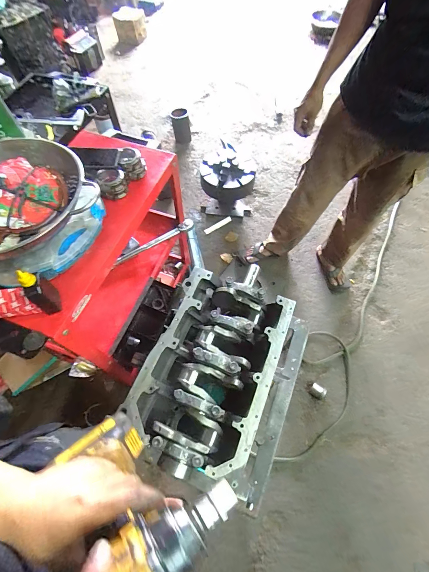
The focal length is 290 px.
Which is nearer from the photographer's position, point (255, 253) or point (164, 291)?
point (164, 291)

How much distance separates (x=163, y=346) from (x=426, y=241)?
1686mm

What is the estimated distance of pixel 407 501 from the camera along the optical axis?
1.050 meters

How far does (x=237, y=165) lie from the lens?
5.039ft

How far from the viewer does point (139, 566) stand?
24.2cm

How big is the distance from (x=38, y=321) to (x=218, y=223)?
119.9cm

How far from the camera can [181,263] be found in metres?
1.443

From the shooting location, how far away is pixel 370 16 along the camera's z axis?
73.3 centimetres

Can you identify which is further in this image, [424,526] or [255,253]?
[255,253]

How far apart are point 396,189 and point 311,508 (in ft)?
3.866

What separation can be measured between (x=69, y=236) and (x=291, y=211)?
90.9 cm

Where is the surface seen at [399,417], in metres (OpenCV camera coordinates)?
(0.758, 0.538, 1.181)

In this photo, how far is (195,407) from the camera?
64.0cm

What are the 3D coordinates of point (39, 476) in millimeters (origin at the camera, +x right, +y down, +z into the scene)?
(-191, 209, 314)

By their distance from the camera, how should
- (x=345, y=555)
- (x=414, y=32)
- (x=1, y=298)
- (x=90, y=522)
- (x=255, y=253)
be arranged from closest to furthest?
(x=90, y=522), (x=1, y=298), (x=414, y=32), (x=345, y=555), (x=255, y=253)

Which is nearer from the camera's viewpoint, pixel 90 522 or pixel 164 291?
pixel 90 522

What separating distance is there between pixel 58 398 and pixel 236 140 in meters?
1.933

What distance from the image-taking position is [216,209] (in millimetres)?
1701

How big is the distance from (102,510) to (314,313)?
1.272m

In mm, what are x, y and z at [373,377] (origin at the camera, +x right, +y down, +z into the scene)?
(697, 401, 1264)

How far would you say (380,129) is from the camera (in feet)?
2.730

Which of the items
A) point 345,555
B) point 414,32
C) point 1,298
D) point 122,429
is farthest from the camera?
point 345,555

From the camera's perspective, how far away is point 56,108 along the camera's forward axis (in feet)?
3.597
